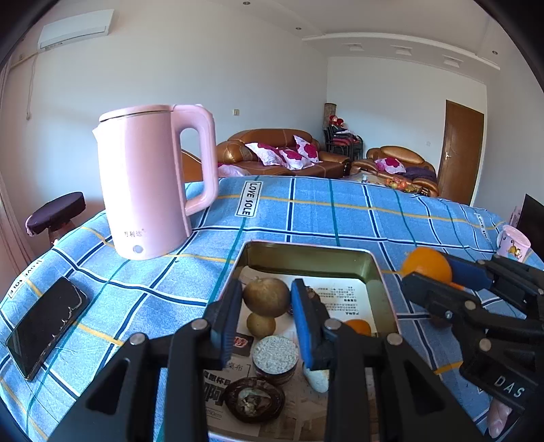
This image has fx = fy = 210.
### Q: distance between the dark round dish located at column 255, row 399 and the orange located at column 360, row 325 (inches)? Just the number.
3.9

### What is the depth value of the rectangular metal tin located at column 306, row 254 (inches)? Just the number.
9.2

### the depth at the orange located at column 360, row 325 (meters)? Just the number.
0.146

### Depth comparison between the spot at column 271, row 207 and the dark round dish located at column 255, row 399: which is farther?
spot at column 271, row 207

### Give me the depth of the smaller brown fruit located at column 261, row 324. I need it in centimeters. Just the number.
16.3

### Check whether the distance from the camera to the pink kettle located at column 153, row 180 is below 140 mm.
no

